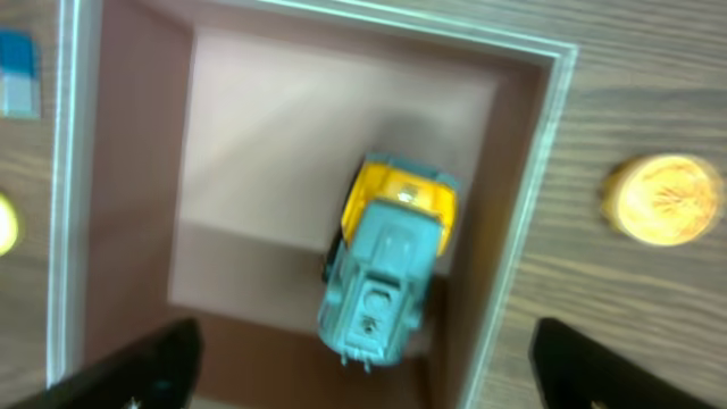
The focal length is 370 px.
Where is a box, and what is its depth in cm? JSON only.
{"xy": [248, 92], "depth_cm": 23.5}
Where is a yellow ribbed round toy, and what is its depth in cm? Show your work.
Location: (662, 203)
Endpoints: (662, 155), (662, 244)
Size in pixels = 244 - 155 = 89 px
True size ~ 5.1 cm
Depth = focal length * true size / size in pixels = 370 * 5.1 / 89 = 21.2 cm
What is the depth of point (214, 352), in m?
0.21
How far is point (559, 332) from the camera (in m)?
0.08
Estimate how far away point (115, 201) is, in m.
0.19
